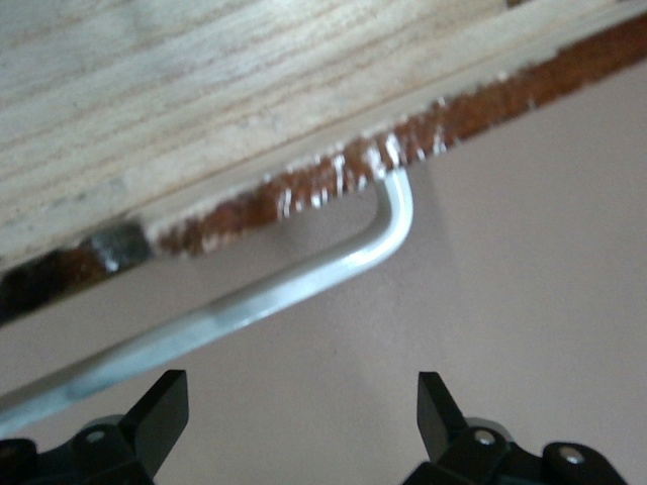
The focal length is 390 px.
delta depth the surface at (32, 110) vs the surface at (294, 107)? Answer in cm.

9.9 centimetres

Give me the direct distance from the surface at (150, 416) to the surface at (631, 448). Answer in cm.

45.0 centimetres

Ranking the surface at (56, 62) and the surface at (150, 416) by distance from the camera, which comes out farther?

The surface at (56, 62)

